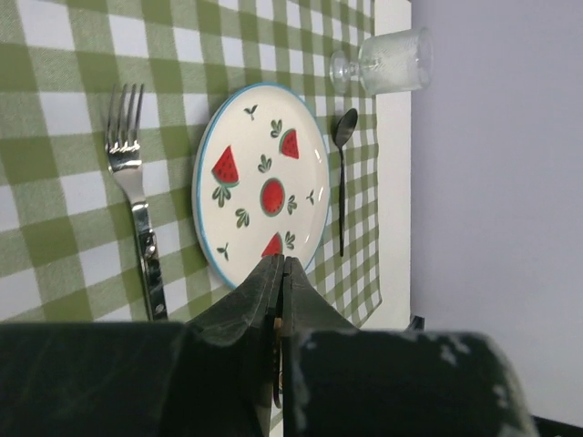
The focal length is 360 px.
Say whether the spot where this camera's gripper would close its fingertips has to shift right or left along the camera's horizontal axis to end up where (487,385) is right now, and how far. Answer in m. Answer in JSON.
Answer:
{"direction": "right", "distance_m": 0.021}

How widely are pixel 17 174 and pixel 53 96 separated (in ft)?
0.162

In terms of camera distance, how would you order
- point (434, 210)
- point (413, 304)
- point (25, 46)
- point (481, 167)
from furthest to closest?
point (413, 304) → point (434, 210) → point (481, 167) → point (25, 46)

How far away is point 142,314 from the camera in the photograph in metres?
0.262

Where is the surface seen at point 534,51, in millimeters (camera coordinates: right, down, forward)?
(421, -300, 621)

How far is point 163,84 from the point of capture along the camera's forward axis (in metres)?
0.260

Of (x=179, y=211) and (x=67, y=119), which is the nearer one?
(x=67, y=119)

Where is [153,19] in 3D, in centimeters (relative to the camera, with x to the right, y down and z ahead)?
(-10.0, -14.3, 24.9)

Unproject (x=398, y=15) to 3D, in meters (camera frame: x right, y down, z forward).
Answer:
(0.186, -0.371, 0.636)

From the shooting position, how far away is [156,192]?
263mm

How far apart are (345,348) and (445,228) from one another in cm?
83.2

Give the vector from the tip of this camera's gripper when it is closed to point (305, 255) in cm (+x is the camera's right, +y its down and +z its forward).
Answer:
(1.6, 2.3, 26.4)

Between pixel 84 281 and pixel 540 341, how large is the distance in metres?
0.861

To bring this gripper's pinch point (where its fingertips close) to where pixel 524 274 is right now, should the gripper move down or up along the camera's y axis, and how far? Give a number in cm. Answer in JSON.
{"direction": "down", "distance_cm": 9.2}

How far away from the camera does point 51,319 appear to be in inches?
8.34

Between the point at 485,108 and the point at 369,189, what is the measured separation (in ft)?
1.027

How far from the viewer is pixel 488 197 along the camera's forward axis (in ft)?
2.384

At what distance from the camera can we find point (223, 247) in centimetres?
31.4

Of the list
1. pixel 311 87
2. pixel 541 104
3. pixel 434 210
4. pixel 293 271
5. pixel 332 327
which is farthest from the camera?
pixel 434 210

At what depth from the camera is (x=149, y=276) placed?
25.3 cm

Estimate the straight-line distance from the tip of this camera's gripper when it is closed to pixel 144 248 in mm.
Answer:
141

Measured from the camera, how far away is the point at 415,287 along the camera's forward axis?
87.8 centimetres

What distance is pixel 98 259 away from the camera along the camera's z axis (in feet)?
0.762

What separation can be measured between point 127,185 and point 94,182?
0.021 meters

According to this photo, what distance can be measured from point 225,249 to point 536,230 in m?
0.655

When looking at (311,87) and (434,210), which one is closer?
(311,87)

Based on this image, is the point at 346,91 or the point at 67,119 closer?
the point at 67,119
